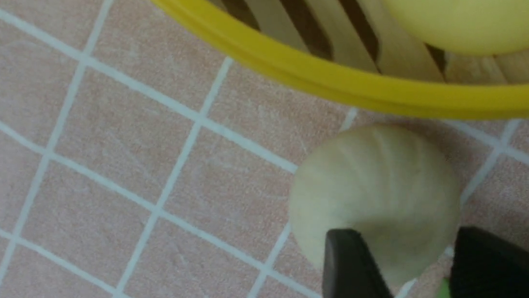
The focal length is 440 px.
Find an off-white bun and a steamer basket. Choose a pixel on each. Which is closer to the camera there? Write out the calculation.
Off-white bun: pixel (374, 189), depth ≈ 12.6 cm
Steamer basket: pixel (297, 74), depth ≈ 9.7 cm
Comparison: 9.7 < 12.6
Answer: steamer basket
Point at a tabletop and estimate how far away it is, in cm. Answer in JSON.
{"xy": [103, 179], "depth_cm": 16.7}
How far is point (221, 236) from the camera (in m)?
0.165
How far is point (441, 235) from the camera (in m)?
0.127
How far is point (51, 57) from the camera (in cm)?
16.2
